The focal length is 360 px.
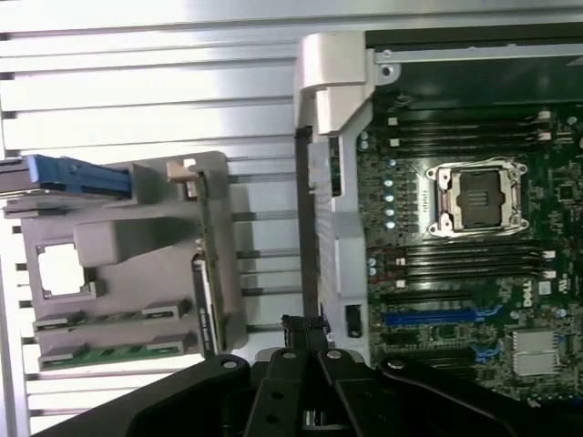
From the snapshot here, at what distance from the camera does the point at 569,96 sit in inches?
13.37

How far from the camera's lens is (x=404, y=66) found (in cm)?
21.7

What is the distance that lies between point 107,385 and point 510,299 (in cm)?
43.5

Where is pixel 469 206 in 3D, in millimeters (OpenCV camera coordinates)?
(179, -17, 357)

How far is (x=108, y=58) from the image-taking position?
371 millimetres

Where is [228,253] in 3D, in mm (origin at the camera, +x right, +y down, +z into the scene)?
(-65, 32, 375)

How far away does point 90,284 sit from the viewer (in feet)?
1.183

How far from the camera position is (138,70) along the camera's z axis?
372mm

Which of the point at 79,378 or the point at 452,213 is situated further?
the point at 79,378

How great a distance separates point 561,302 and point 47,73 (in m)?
0.584

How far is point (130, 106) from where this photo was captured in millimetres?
373

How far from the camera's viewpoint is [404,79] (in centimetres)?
25.1

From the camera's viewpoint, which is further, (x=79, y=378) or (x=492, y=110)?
(x=79, y=378)

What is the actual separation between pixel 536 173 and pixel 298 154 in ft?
0.794

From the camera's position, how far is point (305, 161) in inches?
14.03

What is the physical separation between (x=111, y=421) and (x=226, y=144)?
327 mm

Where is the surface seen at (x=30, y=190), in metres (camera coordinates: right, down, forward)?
(-0.163, -0.020, 0.223)

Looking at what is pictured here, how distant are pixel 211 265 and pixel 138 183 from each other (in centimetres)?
10.9

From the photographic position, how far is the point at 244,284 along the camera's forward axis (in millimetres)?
381

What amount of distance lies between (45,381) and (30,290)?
9.9cm
